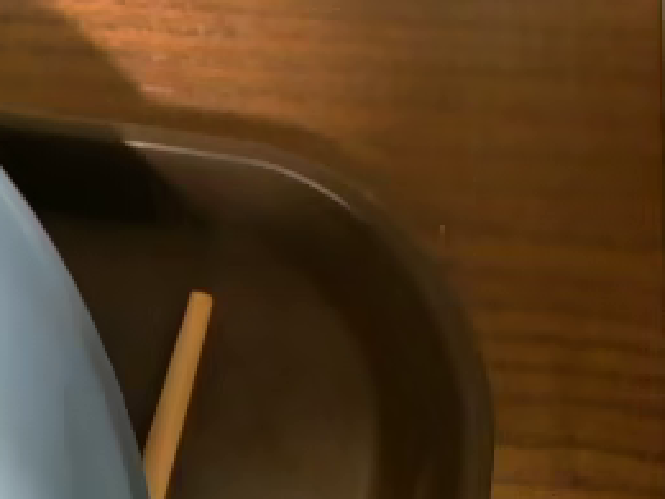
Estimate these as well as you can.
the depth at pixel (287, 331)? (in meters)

0.154 meters

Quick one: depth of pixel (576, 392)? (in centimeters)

16.4 centimeters

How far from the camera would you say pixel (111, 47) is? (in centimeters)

16.3 centimeters

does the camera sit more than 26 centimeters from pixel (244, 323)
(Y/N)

N

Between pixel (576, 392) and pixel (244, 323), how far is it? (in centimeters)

6.2 centimeters

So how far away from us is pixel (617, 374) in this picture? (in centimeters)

16.6 centimeters

